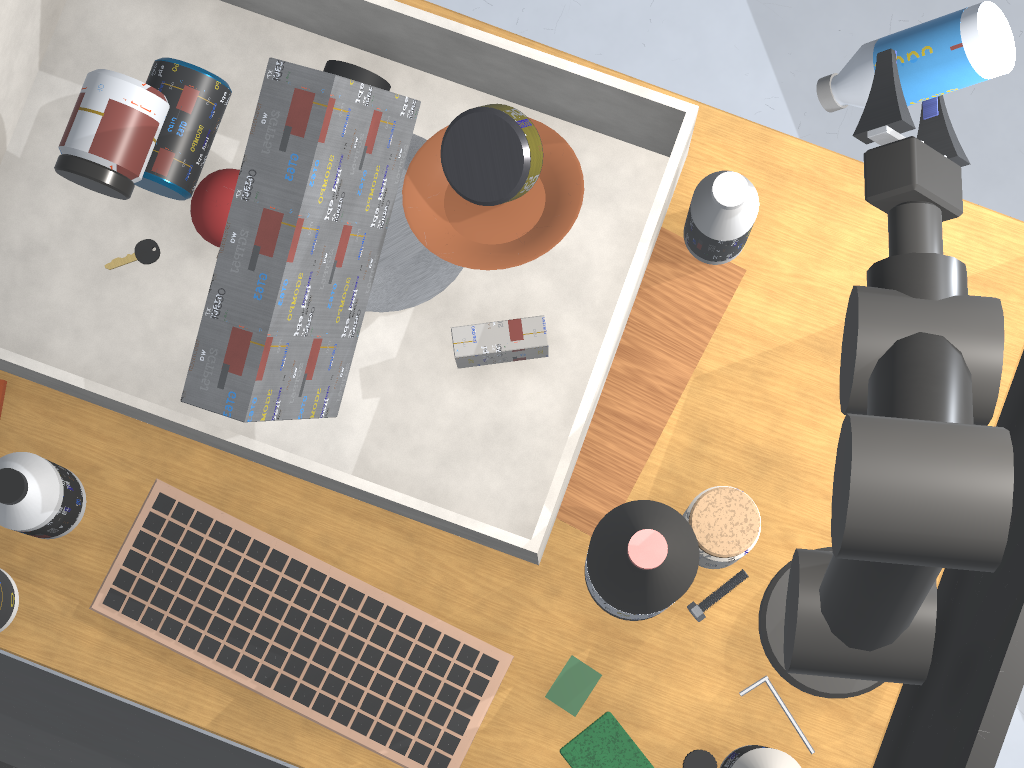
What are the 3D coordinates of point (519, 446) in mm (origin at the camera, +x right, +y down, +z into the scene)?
(7, 56, 2008)

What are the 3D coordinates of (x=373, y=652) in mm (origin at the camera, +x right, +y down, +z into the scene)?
(-122, 237, 1971)

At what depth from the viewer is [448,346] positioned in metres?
2.022

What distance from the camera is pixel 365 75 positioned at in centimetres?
199.6

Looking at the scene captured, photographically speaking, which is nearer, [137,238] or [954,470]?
[954,470]

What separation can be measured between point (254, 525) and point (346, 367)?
0.583 ft

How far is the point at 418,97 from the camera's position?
205.5 centimetres

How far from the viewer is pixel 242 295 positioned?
5.839 ft

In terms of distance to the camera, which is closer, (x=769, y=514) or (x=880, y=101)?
(x=880, y=101)

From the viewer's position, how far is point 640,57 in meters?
2.843

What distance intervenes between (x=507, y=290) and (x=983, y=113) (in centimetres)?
103.0

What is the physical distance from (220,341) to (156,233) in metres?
0.291

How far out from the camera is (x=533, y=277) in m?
2.029

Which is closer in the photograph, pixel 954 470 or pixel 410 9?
pixel 954 470

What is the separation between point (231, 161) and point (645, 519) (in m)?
0.573

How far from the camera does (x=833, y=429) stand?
2.008m

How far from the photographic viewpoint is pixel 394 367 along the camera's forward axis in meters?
2.020
